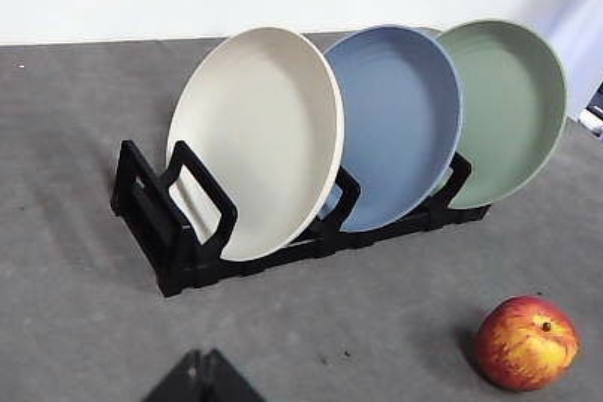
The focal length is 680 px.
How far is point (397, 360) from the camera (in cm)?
57.7
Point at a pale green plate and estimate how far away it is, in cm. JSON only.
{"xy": [504, 108], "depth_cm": 70.8}
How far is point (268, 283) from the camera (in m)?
0.613
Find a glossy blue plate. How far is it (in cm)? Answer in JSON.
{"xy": [395, 124], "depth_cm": 65.0}
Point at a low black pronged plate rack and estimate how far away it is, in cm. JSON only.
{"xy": [178, 236], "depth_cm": 53.0}
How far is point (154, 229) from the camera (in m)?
0.578
